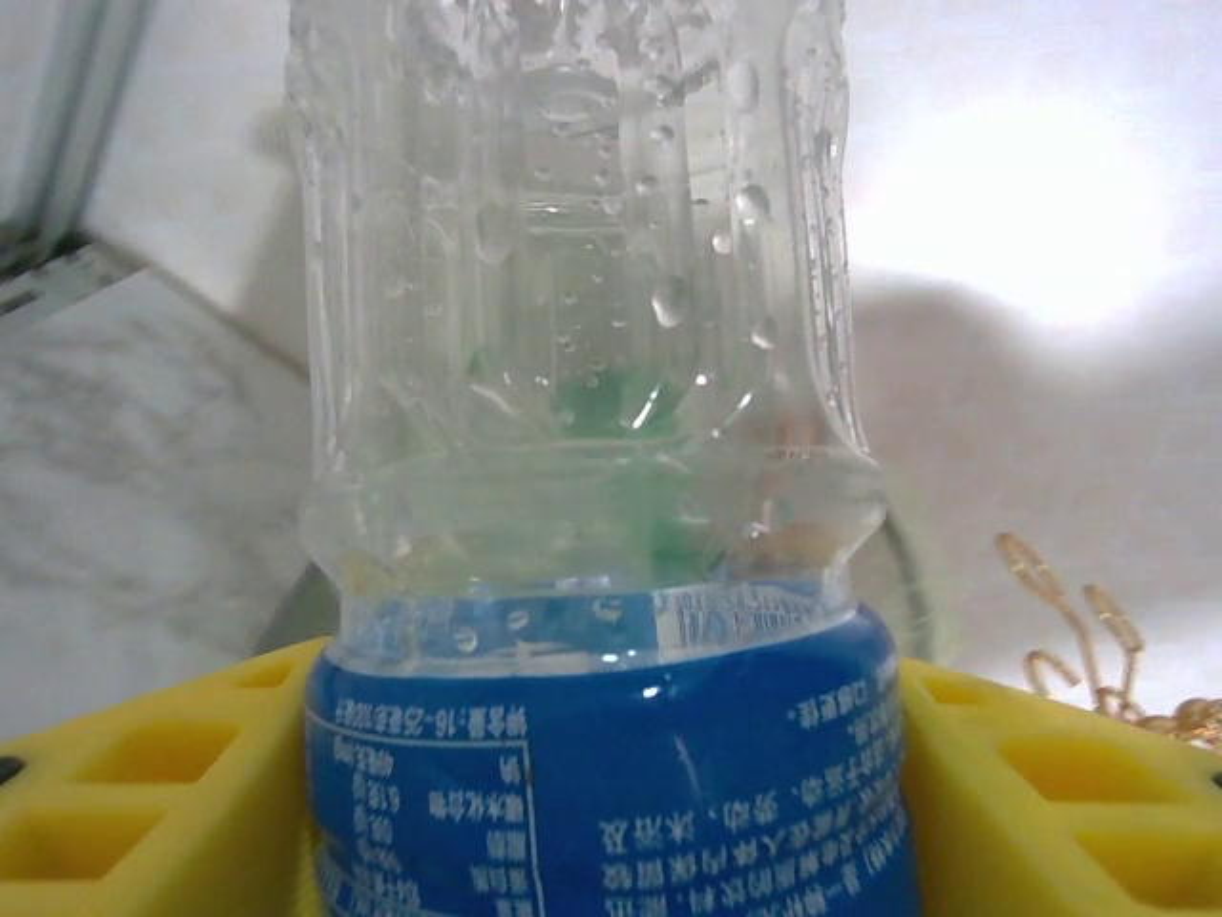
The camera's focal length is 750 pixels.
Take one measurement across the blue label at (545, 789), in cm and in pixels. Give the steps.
True size ≈ 5.3 cm
Opposite edges: (313, 807), (900, 763)
Size in the image = sqrt((900 - 313)^2 + (807 - 763)^2) = 589 px
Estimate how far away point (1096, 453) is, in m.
0.511
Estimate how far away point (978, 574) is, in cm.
58.9
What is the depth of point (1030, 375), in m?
0.488
